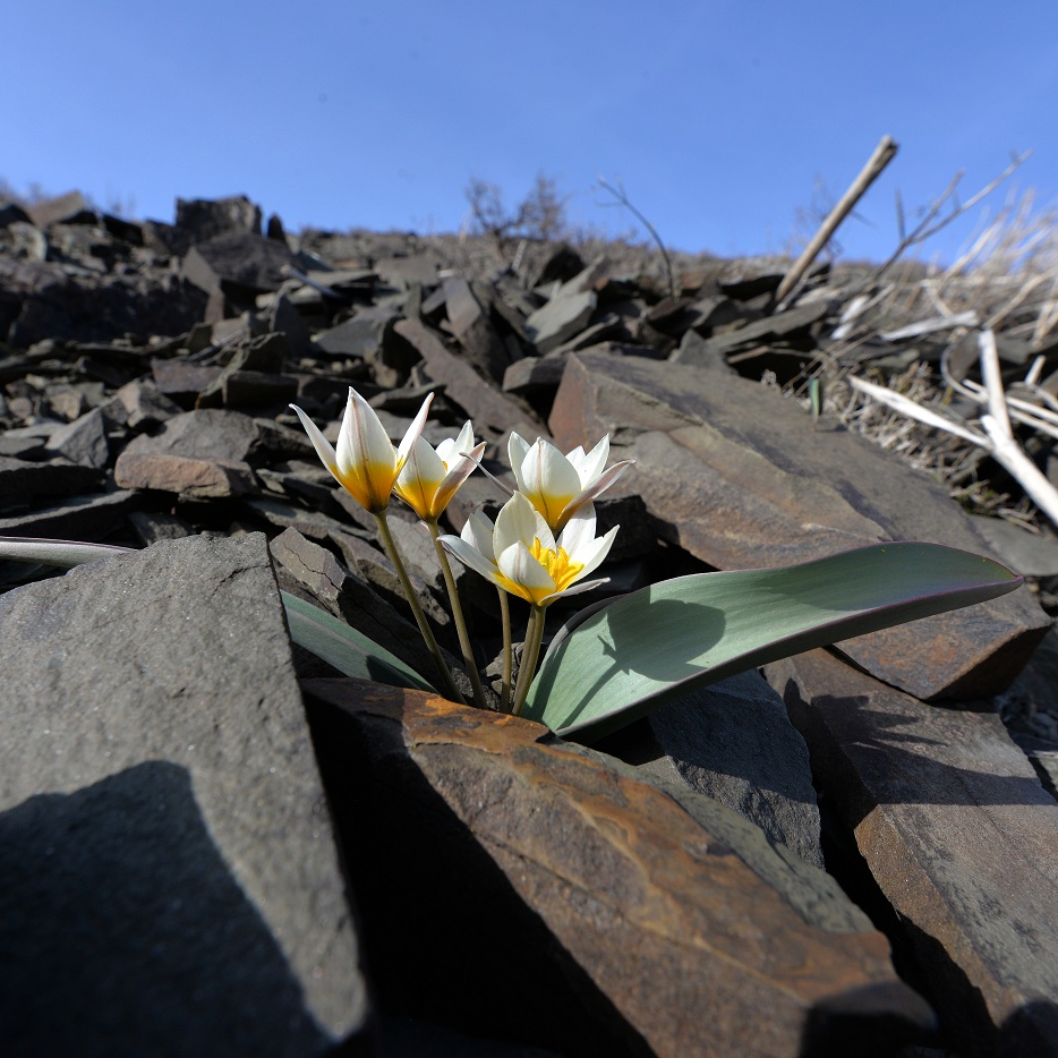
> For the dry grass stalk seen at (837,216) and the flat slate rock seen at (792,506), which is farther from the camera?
The dry grass stalk.
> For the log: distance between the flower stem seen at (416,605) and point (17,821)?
89 millimeters.
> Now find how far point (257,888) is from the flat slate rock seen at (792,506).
220 millimeters.
